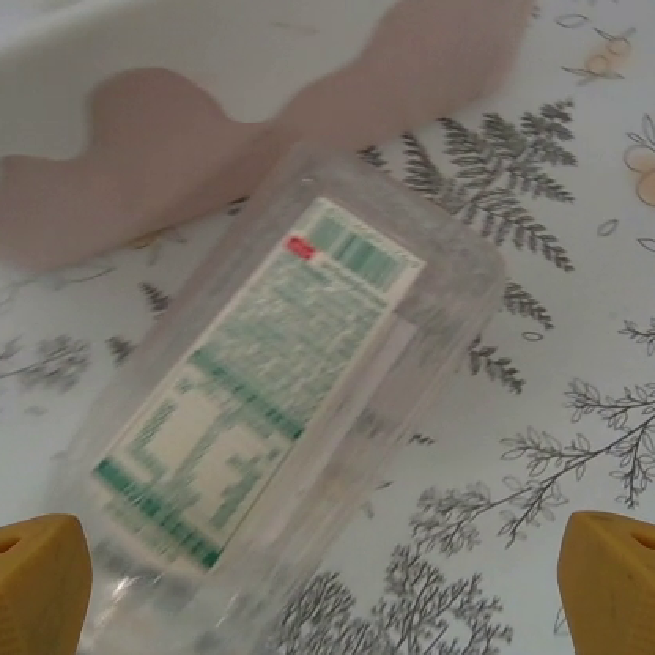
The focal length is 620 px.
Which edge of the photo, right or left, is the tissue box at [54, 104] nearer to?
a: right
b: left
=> b
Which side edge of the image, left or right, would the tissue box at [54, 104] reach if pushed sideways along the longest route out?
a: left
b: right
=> b
